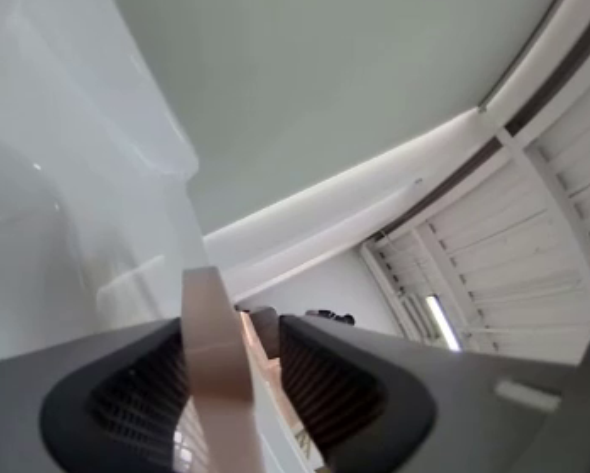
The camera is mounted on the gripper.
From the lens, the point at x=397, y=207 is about 257.6 centimetres away.
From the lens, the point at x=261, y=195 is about 97.9 centimetres away.
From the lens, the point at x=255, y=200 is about 99.6 centimetres away.
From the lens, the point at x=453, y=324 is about 331.5 centimetres away.
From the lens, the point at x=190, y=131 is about 44.5 centimetres away.
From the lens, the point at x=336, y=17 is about 36.2 centimetres away.
